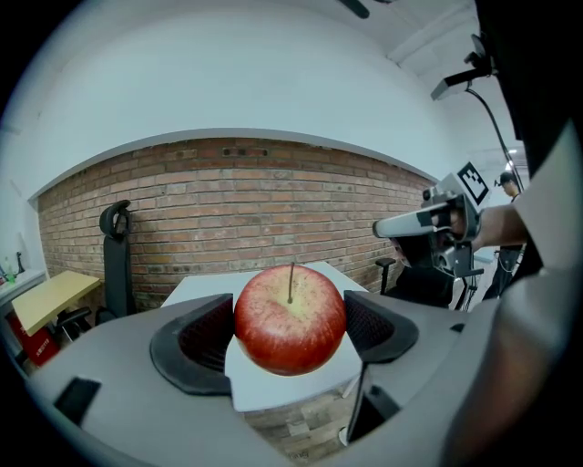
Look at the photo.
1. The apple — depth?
2.4 in
